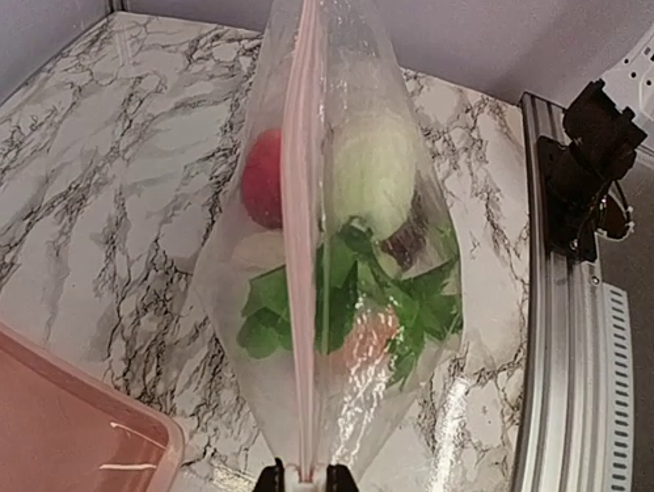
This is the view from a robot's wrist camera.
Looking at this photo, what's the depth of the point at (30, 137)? Approx. 452 mm
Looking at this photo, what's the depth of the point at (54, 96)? Approx. 499 mm
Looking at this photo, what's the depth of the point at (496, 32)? Approx. 572 mm
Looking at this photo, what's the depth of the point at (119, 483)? Approx. 265 mm
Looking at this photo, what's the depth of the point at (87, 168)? Approx. 431 mm
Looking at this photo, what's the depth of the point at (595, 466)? Approx. 314 mm
